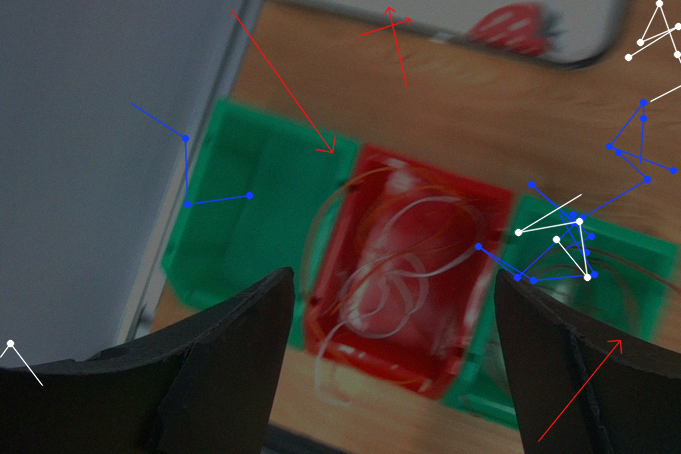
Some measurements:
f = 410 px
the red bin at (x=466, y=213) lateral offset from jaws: Right 0.062 meters.
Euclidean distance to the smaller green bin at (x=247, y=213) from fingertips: 0.282 meters.
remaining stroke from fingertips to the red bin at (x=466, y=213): 0.169 meters.
